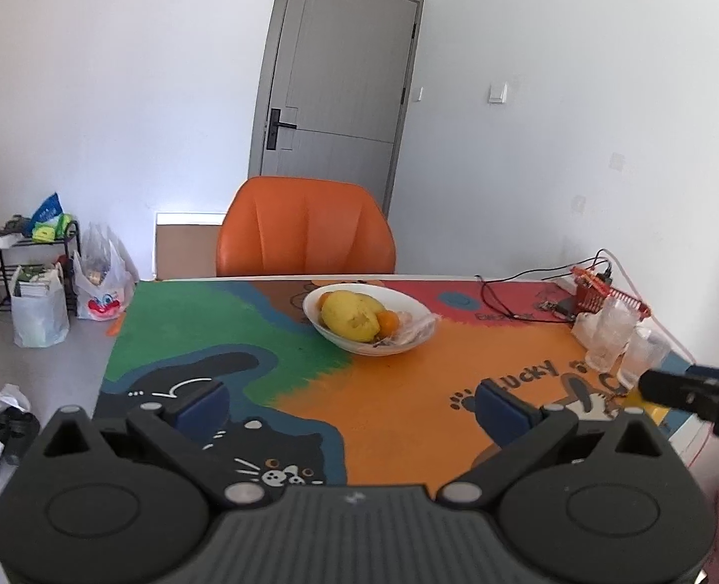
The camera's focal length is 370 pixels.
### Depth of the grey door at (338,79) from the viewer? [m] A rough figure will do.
1.9 meters.

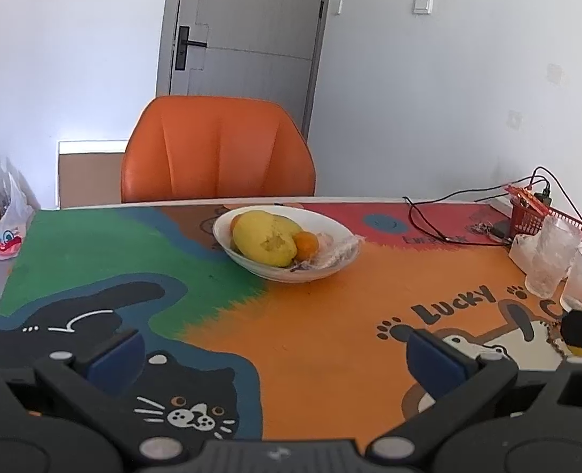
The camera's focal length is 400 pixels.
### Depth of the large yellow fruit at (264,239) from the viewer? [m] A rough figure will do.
0.5 meters.

